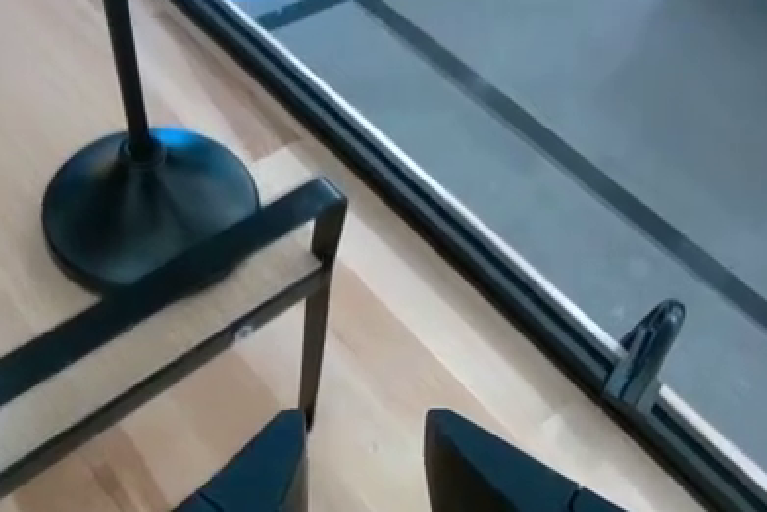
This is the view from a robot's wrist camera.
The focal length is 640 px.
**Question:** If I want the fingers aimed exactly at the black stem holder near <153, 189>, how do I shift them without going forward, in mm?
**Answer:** left: 60 mm, then up: 30 mm

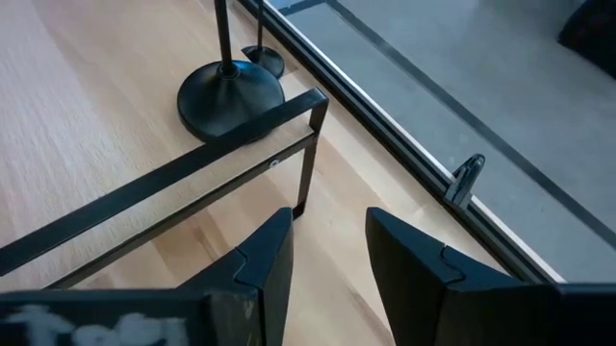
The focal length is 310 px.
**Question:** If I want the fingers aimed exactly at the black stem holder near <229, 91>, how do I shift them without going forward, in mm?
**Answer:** left: 58 mm, then up: 35 mm

